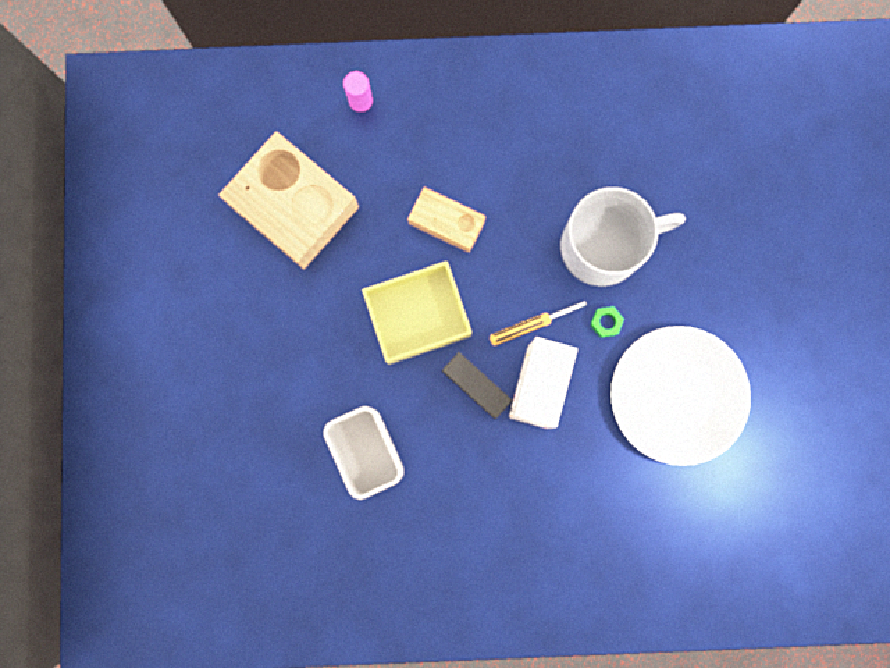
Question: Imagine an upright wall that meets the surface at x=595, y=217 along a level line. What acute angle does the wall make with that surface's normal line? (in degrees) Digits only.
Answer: 1

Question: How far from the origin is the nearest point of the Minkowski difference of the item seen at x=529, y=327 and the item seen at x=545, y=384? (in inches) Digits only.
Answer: 0.6

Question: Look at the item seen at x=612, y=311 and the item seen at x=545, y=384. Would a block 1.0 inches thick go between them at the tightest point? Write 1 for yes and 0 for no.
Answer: 1

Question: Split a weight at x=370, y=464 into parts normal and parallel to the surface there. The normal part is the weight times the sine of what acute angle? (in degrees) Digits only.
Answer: 90

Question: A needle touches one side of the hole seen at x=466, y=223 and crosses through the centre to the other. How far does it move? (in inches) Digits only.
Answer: 0.8

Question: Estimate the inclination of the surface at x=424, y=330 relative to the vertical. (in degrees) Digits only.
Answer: 90

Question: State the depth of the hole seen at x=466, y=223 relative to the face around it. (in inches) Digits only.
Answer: 0.3

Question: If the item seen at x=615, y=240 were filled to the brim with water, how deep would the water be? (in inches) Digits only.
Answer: 3.0

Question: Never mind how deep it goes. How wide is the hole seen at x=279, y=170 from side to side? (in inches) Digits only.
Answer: 2.0

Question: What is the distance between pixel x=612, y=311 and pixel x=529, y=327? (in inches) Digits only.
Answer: 3.9

